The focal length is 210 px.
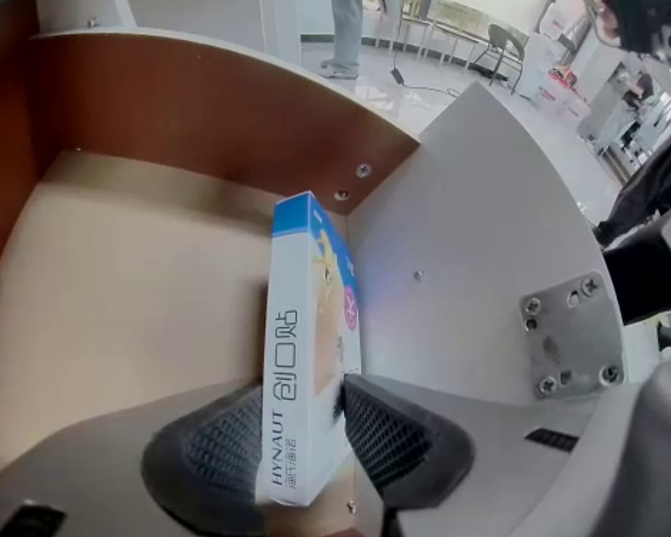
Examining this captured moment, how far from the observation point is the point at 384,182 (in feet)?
0.526

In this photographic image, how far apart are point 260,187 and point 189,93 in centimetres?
8.2

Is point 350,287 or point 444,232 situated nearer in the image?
point 444,232

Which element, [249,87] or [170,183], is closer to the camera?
[249,87]

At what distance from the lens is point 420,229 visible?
128 millimetres

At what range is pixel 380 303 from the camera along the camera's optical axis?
0.146m

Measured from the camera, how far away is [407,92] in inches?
48.56

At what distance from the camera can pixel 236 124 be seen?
0.359ft

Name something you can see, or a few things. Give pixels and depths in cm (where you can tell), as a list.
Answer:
- small box [311,336]: 8.5 cm
- drawer [100,292]

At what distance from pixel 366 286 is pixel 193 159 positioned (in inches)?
6.10

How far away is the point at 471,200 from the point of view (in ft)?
0.336

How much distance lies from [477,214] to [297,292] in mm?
96

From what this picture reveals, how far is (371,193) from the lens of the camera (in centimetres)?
17.0

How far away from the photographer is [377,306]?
148 mm

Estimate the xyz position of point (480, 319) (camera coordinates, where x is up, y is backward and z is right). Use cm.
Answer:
(-2.3, -8.9, 6.7)

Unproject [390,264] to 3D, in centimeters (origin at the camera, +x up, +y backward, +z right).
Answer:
(0.2, -14.4, 3.7)

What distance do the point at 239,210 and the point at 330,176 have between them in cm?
7.2

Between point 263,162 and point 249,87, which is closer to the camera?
point 249,87
